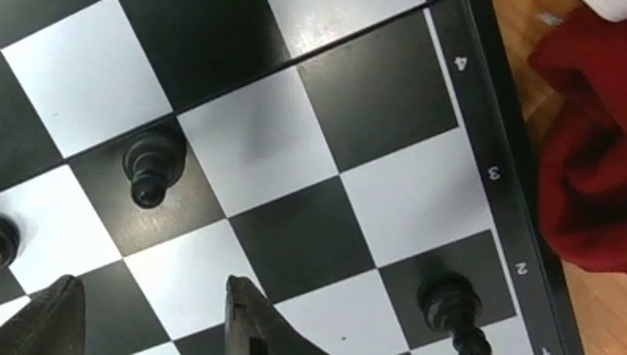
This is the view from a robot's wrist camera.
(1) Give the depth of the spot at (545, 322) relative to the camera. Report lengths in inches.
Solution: Along the camera's viewing axis, the spot at (545, 322) is 8.3 in out.
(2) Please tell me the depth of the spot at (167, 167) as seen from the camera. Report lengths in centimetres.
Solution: Looking through the camera, the spot at (167, 167) is about 16.6 cm away.
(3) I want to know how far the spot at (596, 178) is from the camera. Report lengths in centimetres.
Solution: Relative to the camera, the spot at (596, 178) sits at a depth of 17.9 cm.
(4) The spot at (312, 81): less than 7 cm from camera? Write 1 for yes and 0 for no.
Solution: 0
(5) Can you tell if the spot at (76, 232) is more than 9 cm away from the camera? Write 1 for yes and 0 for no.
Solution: 1
